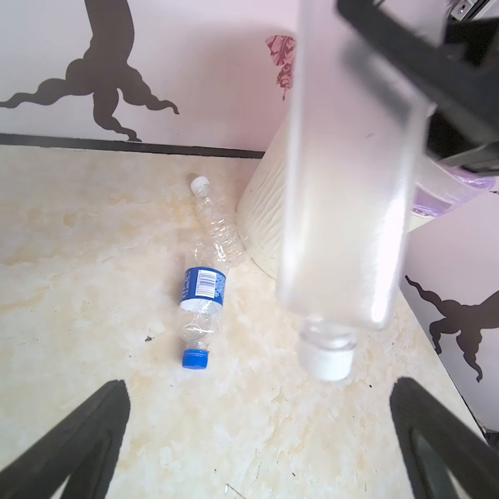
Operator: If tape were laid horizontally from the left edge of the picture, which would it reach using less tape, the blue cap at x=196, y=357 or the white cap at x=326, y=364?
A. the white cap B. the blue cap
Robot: B
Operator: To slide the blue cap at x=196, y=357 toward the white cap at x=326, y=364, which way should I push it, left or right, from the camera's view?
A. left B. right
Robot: B
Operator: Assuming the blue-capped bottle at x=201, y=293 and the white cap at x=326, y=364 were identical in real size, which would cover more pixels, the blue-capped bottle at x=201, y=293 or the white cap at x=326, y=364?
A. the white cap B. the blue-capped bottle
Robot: A
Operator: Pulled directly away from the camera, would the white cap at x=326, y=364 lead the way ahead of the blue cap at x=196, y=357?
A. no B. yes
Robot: A
